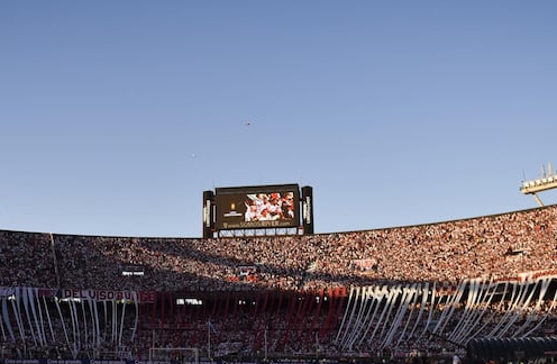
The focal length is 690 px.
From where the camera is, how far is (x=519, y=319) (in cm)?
7657

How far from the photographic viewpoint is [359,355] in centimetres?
7903

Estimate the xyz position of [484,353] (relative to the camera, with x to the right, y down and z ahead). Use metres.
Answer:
(13.46, 11.21, 45.04)

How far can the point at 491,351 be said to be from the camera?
44.8 m

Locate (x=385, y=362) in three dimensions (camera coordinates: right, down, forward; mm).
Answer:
(11712, 19713, 74920)

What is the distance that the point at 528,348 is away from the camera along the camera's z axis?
1716 inches

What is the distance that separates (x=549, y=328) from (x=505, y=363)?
1230 inches

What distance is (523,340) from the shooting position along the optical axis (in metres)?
44.6

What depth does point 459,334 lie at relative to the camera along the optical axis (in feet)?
262

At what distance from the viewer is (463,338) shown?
78.2m

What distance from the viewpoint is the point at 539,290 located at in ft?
263

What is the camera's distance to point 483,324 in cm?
7923

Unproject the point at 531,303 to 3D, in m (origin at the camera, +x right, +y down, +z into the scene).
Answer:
(28.73, 13.87, 78.72)
